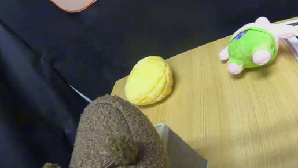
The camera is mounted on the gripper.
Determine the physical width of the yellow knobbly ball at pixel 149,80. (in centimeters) Roughly 14.2 cm.
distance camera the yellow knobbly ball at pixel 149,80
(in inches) Roughly 20.6 in.
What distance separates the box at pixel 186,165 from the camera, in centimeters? Roughly 27.3 cm.
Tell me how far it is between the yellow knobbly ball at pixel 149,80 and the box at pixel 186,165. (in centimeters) Roughly 32.3 cm.
